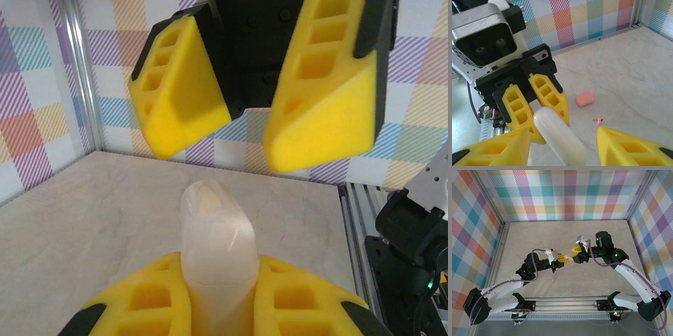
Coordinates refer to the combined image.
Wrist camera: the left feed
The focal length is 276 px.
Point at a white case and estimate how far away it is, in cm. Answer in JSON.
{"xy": [213, 238], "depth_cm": 6.6}
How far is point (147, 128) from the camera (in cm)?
10.3
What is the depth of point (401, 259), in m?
0.379
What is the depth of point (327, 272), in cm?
43.9
